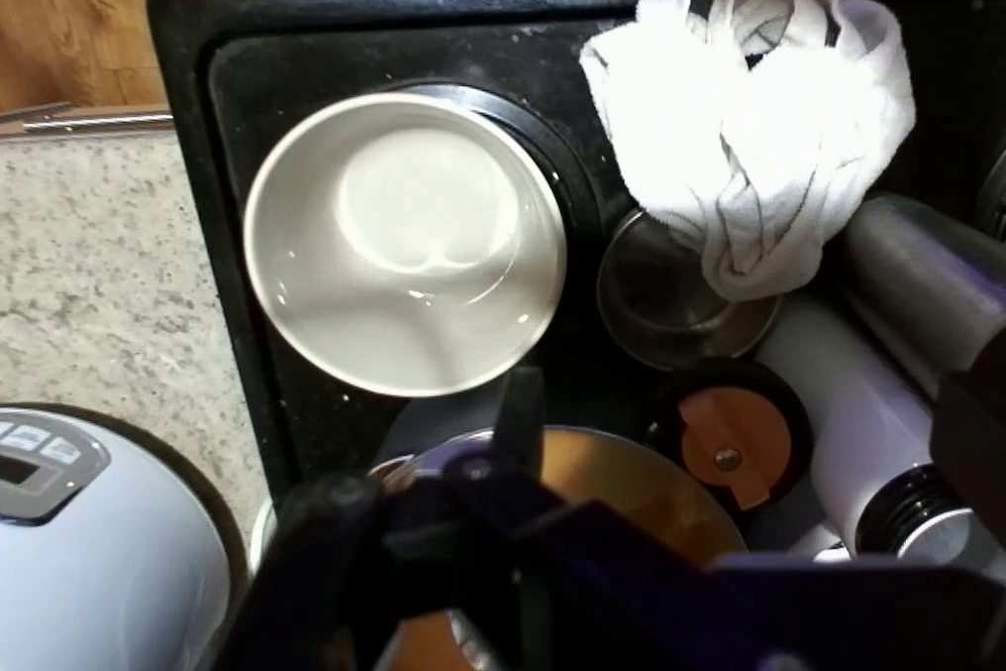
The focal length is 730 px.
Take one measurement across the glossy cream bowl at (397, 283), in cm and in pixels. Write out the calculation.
True size: about 15.4 cm
Opposite edges: (244, 244), (564, 244)
Apparent size = 564 - 244 = 320 px
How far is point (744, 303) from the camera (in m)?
0.457
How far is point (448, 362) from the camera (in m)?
0.399
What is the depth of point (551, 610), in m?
0.097
